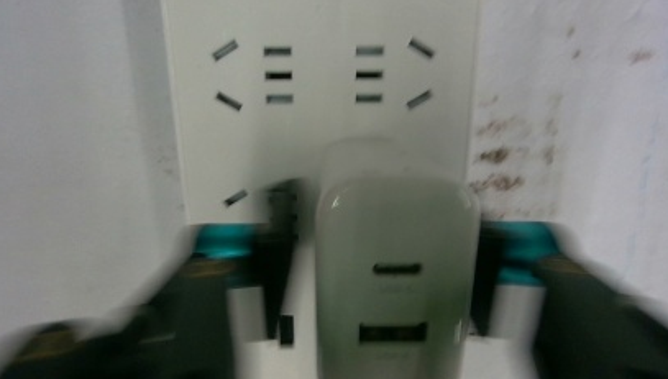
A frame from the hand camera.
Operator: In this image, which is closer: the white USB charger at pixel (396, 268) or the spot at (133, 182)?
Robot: The white USB charger at pixel (396, 268) is closer.
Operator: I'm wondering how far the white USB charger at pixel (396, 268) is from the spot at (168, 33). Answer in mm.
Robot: Best guess: 85 mm.
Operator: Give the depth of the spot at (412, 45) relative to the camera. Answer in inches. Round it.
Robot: Looks like 4 in.
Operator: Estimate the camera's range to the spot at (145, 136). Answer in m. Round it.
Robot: The spot at (145, 136) sits about 0.13 m away.
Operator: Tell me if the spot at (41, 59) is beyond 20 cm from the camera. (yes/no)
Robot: no
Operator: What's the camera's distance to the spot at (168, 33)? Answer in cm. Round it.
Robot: 9 cm.
